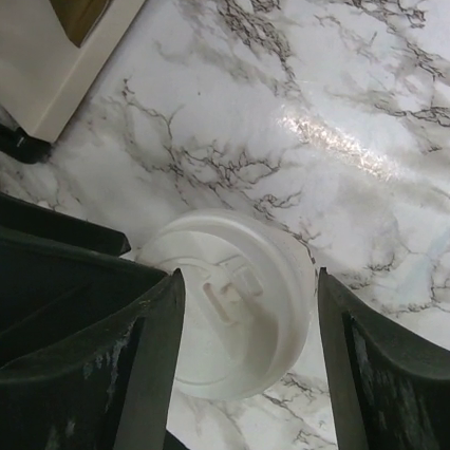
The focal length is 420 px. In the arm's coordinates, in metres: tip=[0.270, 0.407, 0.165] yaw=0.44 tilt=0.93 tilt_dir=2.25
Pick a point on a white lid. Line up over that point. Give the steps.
White lid: pixel (248, 274)
Spot straight below the gripper: (275, 277)
Offset right in the image ≈ -0.011 m
Offset up in the image ≈ 0.002 m
Image right, in the arm's axes = (cos(yaw), sin(yaw)) = (cos(0.44), sin(0.44)) = (0.905, 0.426)
Image up, in the arm's axes = (-sin(yaw), cos(yaw)) = (-0.426, 0.905)
Move = offset right × image right + offset up × image up = -0.011 × (0.905, 0.426) + 0.002 × (-0.426, 0.905) = (-0.011, -0.003) m
Goal = tip + move = (0.270, 0.407) + (-0.011, -0.003) = (0.259, 0.404) m
Distance to move = √((-0.011)² + (-0.003)²) = 0.011 m
Lined up already (within 0.02 m)? 0.011 < 0.02, so yes
